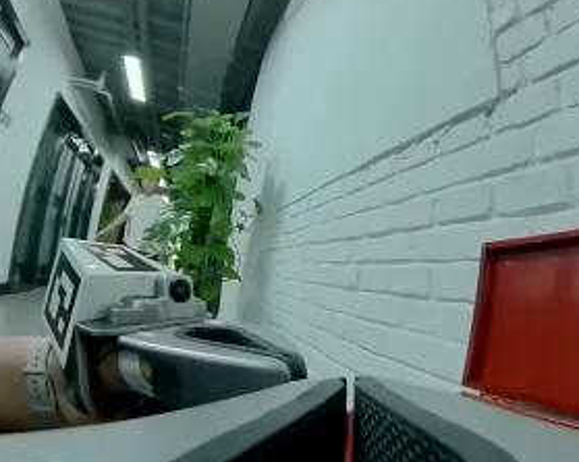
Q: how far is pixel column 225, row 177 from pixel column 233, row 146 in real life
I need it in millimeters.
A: Approximately 151 millimeters.
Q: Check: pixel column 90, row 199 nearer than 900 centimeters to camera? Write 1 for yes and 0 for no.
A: 1
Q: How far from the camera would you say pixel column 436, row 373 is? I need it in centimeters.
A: Approximately 44.1 centimeters.
